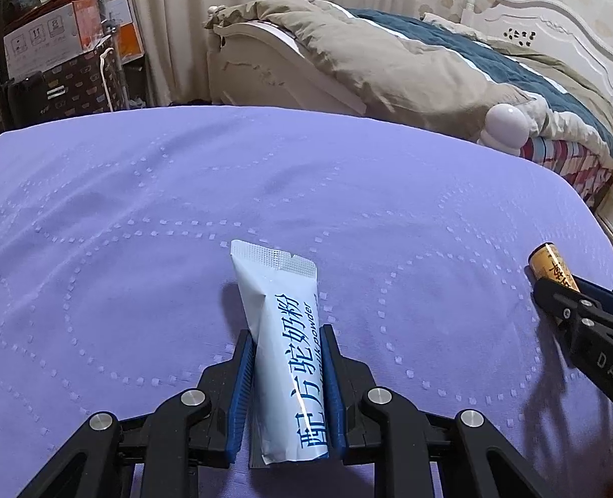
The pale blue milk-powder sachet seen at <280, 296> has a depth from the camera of 11.2 cm.
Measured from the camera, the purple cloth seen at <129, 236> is 15.6 cm away.
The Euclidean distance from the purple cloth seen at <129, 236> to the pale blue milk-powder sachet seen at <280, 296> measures 10.5 cm.
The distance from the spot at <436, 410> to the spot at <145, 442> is 11.1 cm.
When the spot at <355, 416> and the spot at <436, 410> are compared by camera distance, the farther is the spot at <436, 410>.
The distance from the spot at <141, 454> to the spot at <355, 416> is 5.7 cm.
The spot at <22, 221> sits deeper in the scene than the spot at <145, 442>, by 9.8 cm.
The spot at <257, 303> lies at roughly 11.1 cm from the camera.
